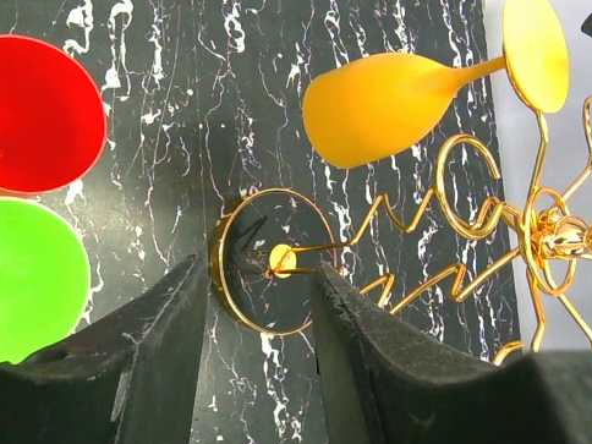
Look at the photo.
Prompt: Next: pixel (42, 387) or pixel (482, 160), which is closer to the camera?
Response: Should be pixel (42, 387).

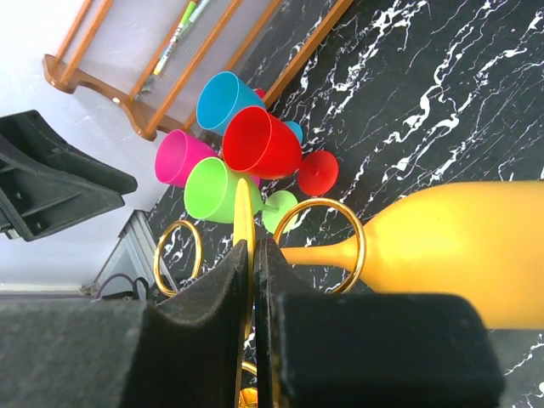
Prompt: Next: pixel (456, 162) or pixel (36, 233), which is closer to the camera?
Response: Should be pixel (36, 233).

